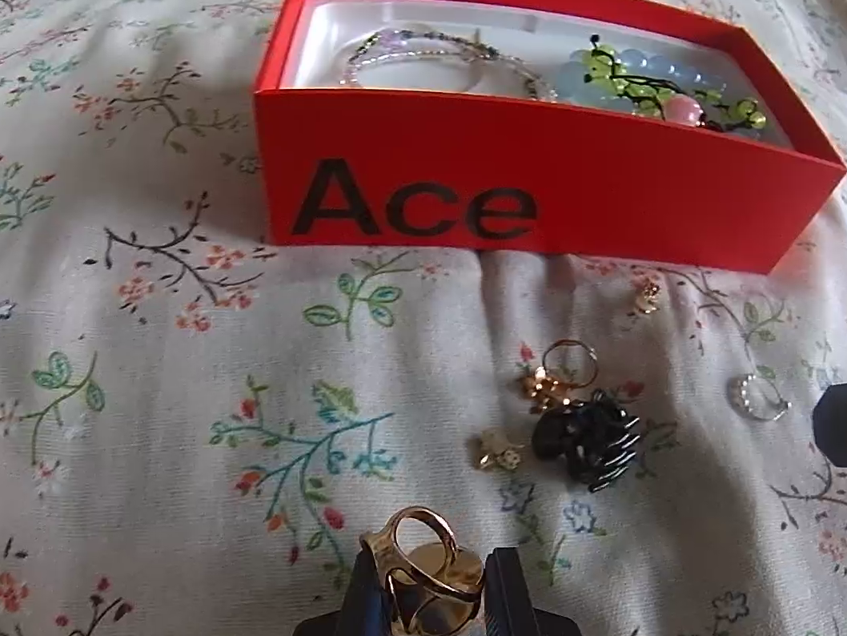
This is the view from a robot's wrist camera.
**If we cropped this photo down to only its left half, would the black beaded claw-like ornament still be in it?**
no

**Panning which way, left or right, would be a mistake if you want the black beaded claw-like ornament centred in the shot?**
left

